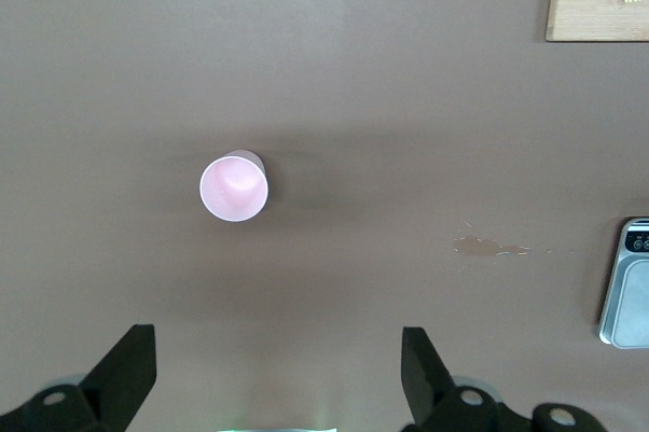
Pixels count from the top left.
Q: relative position of the pink cup wrt fingertips in gripper coords
A: 87 millimeters to the left, 17 millimeters up and 386 millimeters forward
